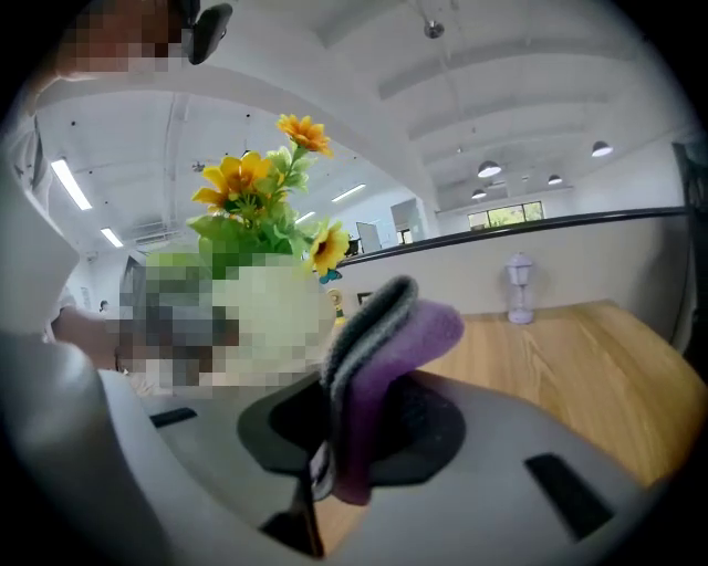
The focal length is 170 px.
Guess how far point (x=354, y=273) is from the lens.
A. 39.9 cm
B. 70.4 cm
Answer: B. 70.4 cm
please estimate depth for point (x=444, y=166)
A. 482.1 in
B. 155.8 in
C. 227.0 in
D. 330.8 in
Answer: B. 155.8 in
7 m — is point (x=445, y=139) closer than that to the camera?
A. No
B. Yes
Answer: B. Yes
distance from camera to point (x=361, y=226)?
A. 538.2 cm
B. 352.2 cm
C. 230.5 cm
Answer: B. 352.2 cm
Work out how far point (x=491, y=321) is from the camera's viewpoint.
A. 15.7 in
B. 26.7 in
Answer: A. 15.7 in
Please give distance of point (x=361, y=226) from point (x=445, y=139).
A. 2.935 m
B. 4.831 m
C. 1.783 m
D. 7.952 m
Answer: A. 2.935 m
